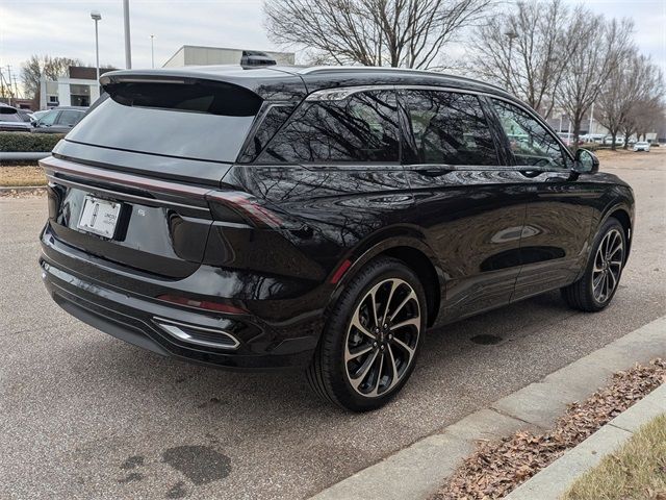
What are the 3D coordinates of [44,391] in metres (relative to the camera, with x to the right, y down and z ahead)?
(-1.63, 0.80, 3.51)

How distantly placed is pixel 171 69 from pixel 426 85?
152 cm

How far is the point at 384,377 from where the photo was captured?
353 cm

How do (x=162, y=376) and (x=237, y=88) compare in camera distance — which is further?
(x=162, y=376)

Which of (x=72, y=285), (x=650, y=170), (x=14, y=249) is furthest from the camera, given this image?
(x=650, y=170)

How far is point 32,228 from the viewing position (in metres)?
8.11

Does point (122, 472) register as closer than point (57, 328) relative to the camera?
Yes

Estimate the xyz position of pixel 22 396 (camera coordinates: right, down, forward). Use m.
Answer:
(-1.71, 0.81, 3.43)

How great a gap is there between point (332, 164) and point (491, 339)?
2335 mm

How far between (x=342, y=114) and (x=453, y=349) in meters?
2.07

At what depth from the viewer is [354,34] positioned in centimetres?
2295

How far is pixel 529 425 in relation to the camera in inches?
133

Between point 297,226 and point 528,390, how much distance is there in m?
1.93

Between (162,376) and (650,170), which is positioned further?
(650,170)

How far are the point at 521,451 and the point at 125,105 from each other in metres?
2.73

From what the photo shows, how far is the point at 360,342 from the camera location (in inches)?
130

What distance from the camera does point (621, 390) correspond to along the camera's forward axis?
3.80 m

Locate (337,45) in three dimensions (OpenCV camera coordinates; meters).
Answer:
(0.18, -7.69, 23.39)

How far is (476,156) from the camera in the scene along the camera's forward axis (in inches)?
158

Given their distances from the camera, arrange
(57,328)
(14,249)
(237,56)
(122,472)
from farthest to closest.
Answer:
(237,56), (14,249), (57,328), (122,472)

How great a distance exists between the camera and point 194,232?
2.76 metres

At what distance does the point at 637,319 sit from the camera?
5410 mm

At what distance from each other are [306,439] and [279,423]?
22cm
